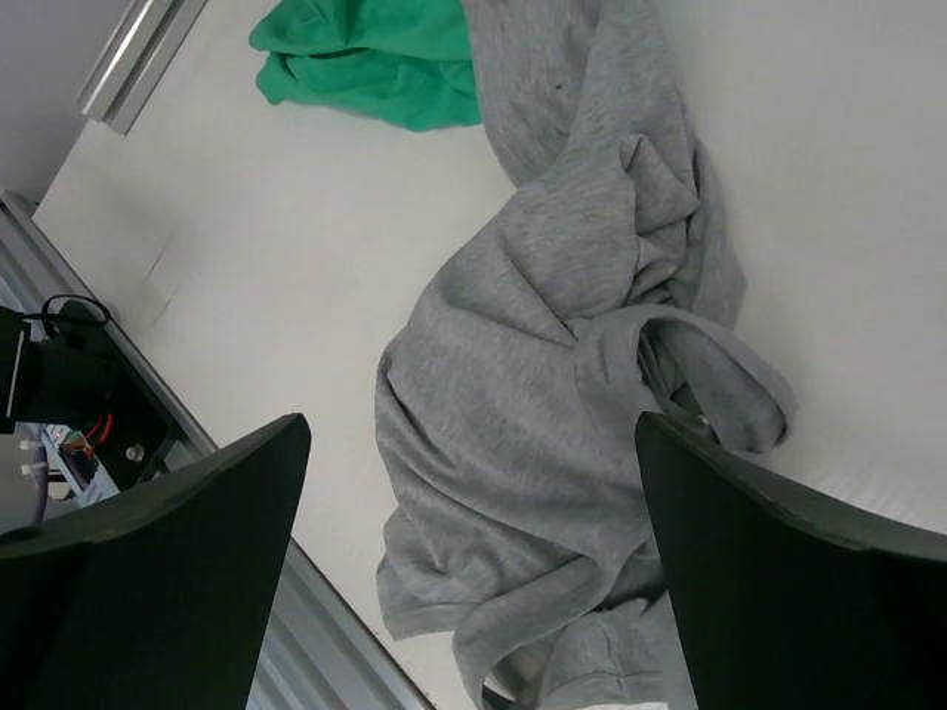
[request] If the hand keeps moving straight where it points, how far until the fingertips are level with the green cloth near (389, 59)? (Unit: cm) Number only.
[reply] 32.8
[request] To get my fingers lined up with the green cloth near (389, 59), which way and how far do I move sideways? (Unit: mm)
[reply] left: 58
